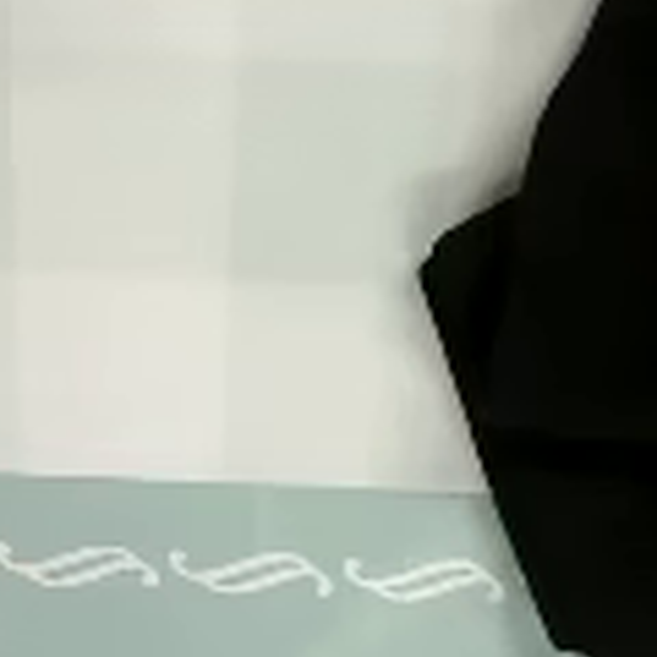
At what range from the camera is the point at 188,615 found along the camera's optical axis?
0.882 feet

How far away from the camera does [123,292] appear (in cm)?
25.4

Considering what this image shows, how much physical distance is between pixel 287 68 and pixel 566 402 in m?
0.085

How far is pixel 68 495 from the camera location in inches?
10.32

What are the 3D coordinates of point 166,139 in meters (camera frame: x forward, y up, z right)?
(0.249, 0.036, -0.031)

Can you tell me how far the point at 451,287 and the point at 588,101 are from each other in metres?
0.043

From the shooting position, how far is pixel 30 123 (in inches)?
9.71

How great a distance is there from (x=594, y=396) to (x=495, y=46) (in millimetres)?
70

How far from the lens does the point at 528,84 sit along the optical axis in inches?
9.83

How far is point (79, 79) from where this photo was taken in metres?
0.246

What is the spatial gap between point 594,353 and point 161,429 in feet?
0.293

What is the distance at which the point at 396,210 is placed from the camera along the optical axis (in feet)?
0.831

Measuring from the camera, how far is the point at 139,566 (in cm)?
26.6

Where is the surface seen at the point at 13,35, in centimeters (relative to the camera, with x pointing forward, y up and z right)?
(24.4, 5.5, -5.9)

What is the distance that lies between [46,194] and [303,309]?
55 mm

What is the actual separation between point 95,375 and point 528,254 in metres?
0.090

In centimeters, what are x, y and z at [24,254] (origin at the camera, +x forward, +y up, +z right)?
(25.1, 1.5, -6.0)

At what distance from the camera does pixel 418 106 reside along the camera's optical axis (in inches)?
9.82
